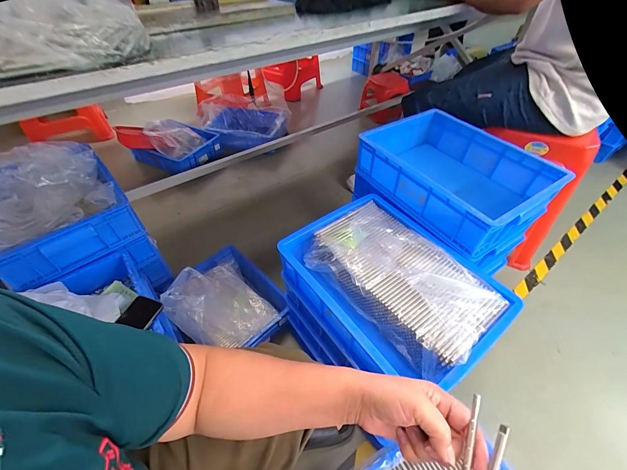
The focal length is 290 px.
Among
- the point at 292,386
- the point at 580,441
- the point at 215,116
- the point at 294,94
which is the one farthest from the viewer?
the point at 294,94

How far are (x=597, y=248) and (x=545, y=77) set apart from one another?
803mm

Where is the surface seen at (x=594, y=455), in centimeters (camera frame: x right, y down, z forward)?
(70.0, 55.0, 71.3)

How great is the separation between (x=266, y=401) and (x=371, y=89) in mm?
2133

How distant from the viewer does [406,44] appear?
86.88 inches

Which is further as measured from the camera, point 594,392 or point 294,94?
point 294,94

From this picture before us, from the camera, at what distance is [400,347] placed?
22.09 inches

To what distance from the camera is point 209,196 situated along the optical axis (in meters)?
1.377

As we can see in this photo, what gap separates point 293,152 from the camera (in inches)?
62.58

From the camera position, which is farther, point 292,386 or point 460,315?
point 460,315

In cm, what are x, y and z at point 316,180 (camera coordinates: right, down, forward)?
(1.6, -27.6, 145.0)

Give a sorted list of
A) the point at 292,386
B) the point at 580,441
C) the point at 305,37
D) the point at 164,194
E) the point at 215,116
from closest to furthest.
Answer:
the point at 292,386, the point at 305,37, the point at 580,441, the point at 164,194, the point at 215,116

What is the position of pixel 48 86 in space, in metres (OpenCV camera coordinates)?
(-0.350, -0.196, 0.378)

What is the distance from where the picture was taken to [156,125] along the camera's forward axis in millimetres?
1335

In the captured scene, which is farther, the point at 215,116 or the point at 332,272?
the point at 215,116

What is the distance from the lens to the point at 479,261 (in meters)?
0.664

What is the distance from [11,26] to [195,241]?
98.8 centimetres

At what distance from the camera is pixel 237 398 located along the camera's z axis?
0.323 meters

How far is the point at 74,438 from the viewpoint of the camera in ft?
0.573

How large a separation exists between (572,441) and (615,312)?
0.493 meters

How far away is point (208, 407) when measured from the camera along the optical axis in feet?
1.055

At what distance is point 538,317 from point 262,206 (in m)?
1.133

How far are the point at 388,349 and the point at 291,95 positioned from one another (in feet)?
6.483
